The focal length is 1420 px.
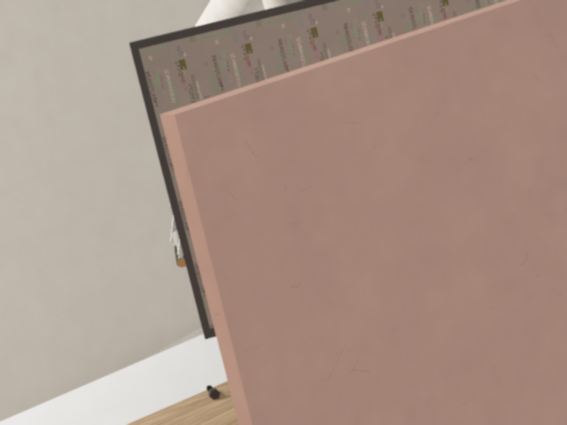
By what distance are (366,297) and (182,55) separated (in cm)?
59.6

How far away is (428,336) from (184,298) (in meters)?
3.67

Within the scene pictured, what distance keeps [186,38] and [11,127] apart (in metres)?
2.75

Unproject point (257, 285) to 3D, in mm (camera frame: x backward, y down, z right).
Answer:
(-1000, 52, -18)

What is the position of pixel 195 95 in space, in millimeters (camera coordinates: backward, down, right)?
(-1585, -131, -99)

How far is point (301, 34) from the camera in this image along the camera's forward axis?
1.58 meters

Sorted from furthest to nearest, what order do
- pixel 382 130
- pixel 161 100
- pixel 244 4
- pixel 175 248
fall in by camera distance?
pixel 175 248 > pixel 244 4 > pixel 161 100 > pixel 382 130

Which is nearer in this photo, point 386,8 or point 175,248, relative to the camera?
point 386,8

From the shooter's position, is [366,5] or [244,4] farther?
[244,4]

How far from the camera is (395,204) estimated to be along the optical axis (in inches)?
41.95

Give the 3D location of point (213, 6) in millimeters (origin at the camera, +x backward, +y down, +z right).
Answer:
(-1891, -275, -93)

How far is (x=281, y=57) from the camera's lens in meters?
1.59

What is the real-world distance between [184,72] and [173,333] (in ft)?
10.41

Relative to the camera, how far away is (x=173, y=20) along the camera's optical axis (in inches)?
185.20

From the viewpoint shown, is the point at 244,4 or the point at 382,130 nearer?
the point at 382,130

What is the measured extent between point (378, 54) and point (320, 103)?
0.06m

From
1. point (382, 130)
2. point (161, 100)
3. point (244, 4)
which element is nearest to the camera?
point (382, 130)

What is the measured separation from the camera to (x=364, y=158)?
104.6cm

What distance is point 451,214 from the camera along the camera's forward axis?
3.599 ft

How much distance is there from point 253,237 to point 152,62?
618mm

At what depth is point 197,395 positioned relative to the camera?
174.3 centimetres

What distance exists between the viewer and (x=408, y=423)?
1.09m

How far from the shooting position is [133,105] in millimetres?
4574
